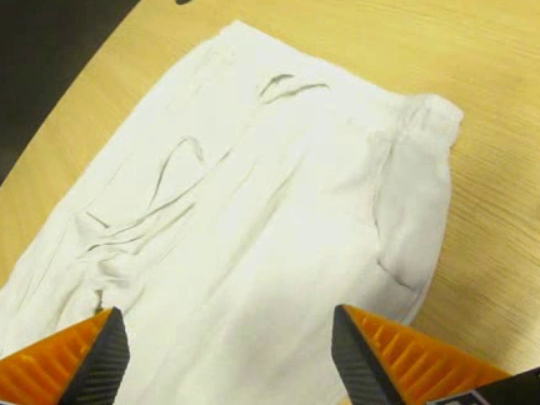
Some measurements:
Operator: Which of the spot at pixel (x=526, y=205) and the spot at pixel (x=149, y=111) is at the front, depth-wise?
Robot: The spot at pixel (x=526, y=205)
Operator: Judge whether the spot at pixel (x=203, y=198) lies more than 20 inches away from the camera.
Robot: No
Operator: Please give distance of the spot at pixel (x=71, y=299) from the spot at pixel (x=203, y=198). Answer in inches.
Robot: ~7 inches
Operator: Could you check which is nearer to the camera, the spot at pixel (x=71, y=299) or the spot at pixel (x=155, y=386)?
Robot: The spot at pixel (x=155, y=386)
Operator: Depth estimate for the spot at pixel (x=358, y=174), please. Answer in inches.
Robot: ~10 inches
